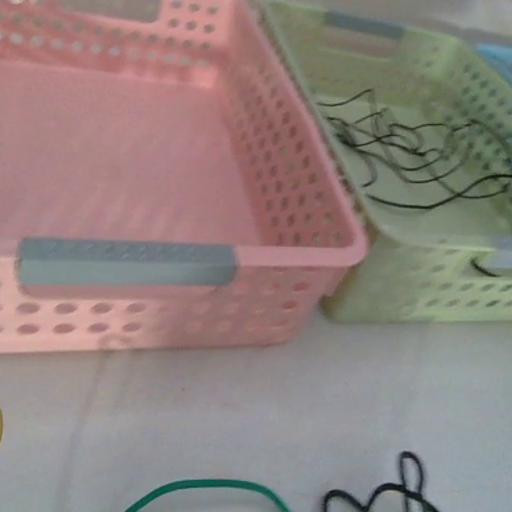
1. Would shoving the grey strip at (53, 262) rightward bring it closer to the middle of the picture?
yes
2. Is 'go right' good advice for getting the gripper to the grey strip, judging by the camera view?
no
